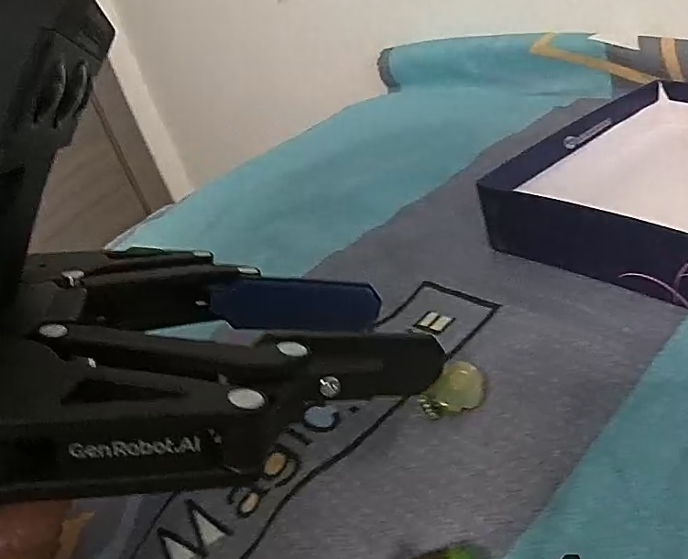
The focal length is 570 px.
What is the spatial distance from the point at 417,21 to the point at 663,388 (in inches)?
19.43

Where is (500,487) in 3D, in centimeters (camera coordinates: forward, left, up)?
(13.2, -4.0, -5.3)

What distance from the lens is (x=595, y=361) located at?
157mm

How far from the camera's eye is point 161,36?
1022 millimetres

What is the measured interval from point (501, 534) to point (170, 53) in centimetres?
112.7

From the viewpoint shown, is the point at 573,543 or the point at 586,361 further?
the point at 586,361

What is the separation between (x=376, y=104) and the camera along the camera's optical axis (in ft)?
1.67

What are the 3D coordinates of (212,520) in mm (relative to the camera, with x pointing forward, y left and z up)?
(156, 42, -69)

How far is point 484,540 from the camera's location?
12.1cm

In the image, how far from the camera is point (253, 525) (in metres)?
0.15

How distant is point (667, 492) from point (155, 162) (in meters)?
1.36

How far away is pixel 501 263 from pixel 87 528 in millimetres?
186

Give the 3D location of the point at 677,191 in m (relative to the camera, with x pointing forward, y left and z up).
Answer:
(0.220, -0.144, 0.048)

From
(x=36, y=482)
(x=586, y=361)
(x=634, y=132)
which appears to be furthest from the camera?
(x=634, y=132)

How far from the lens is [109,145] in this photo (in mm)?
1226

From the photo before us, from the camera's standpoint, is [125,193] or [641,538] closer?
[641,538]

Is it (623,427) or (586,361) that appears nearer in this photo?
(623,427)

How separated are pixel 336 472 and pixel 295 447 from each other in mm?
19

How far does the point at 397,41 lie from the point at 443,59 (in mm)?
89

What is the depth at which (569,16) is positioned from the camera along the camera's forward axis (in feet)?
1.31

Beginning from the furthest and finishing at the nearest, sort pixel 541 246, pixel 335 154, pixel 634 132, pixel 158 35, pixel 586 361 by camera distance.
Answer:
pixel 158 35
pixel 335 154
pixel 634 132
pixel 541 246
pixel 586 361

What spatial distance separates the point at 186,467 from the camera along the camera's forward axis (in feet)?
0.34

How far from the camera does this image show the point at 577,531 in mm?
113
